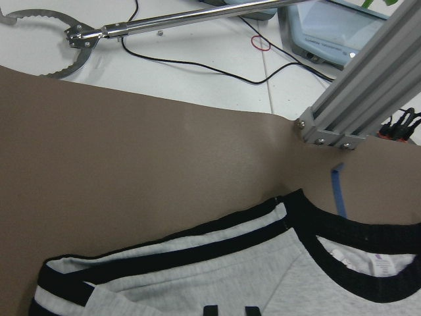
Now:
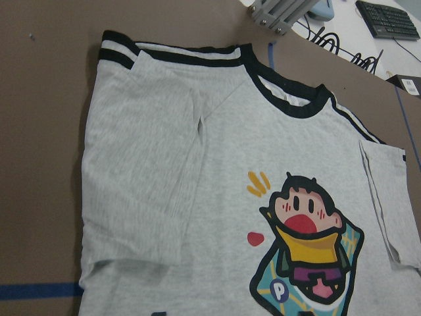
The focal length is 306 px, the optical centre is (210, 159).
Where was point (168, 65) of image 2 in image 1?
[161, 276]
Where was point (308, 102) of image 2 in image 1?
[412, 258]
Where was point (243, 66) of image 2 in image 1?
[291, 230]
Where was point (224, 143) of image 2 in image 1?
out of view
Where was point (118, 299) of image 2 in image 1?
out of view
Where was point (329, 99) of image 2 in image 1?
out of view
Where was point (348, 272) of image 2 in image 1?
out of view
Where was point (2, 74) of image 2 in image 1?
out of view
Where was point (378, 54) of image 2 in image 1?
out of view
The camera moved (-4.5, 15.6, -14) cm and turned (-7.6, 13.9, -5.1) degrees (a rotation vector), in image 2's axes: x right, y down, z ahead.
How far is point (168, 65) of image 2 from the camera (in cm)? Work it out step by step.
Same point in image 1: (161, 276)
Lens distortion: small
Corrected for the turn = (161, 276) rotated by (7.6, -13.9, 5.1) degrees = (75, 230)
Shift in y = 230 - 65 = 165 px
Pixels from centre = 230 - 159 = 71 px
Depth = (focal length * move down - pixels from centre * move ahead) / shift = (306 * 15.6 - 71 * (-14)) / 165 = (4773.6 - (-994)) / 165 = 5767.6 / 165 = 35.0 cm
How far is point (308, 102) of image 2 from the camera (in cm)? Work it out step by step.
Same point in image 1: (412, 258)
Lens distortion: small
Corrected for the turn = (412, 258) rotated by (7.6, -13.9, 5.1) degrees = (308, 218)
Shift in y = 218 - 102 = 116 px
Pixels from centre = 218 - 159 = 59 px
Depth = (focal length * move down - pixels from centre * move ahead) / shift = (306 * 15.6 - 59 * (-14)) / 116 = (4773.6 - (-826)) / 116 = 5599.6 / 116 = 48.3 cm
